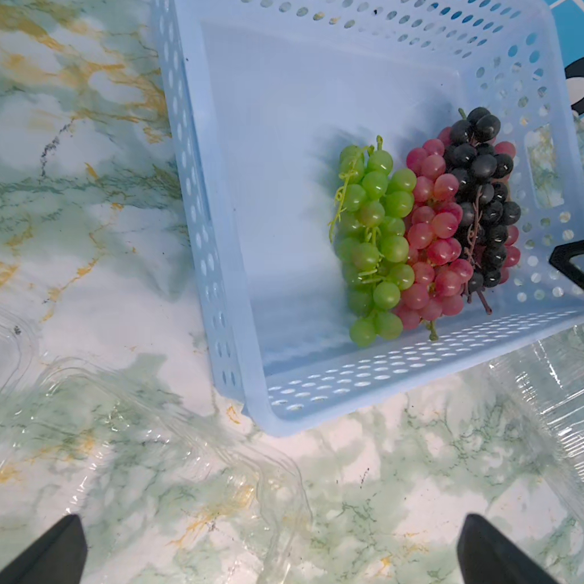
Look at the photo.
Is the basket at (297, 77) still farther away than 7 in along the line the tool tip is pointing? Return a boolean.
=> True
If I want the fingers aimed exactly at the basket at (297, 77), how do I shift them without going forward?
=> Right by 1.0 in, then up by 4.3 in.
